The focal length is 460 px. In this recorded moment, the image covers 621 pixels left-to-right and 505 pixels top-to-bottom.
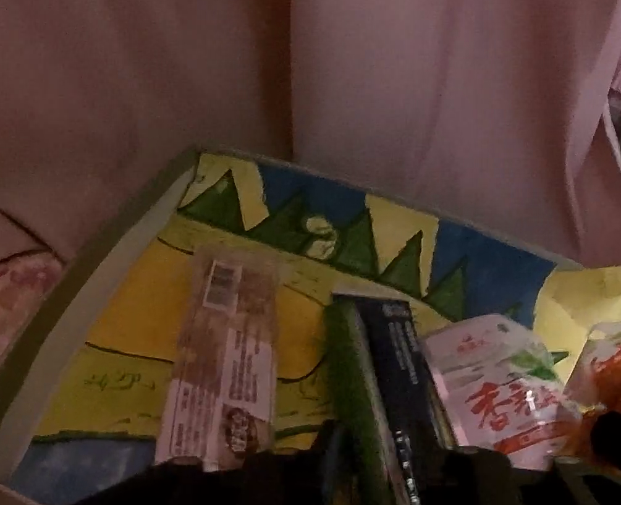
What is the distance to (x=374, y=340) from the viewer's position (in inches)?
8.80

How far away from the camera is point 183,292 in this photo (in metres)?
0.236

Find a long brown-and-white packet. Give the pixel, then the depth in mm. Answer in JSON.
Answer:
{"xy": [227, 361], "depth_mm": 165}

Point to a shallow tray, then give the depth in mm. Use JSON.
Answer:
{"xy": [85, 293], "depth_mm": 193}

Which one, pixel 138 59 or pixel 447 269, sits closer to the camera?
pixel 138 59

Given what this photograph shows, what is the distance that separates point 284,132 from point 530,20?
208 mm

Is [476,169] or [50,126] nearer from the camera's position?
[50,126]

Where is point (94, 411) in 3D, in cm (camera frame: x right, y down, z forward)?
(-9.1, 6.1, 16.5)

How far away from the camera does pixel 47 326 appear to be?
0.164 m

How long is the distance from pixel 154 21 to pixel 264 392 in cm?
24.0

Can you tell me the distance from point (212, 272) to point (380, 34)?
18.9 centimetres

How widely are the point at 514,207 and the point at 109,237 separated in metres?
0.315

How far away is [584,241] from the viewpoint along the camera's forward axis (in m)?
0.363

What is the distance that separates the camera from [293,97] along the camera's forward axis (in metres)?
0.301

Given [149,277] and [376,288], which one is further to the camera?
[376,288]

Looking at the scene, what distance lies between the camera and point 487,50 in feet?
1.011

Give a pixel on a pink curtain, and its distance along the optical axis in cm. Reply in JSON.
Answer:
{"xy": [375, 46], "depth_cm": 28.1}

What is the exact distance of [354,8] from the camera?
0.844 feet

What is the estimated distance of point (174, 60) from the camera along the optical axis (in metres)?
0.280

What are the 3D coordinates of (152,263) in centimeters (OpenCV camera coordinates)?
(-8.9, 0.4, 24.7)
